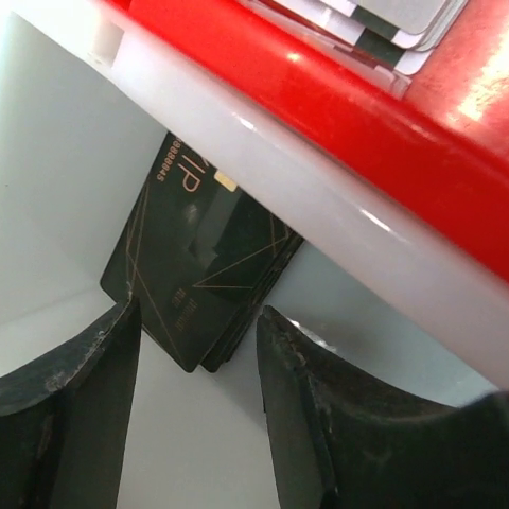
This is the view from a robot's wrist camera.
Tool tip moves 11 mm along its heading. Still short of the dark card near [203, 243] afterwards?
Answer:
yes
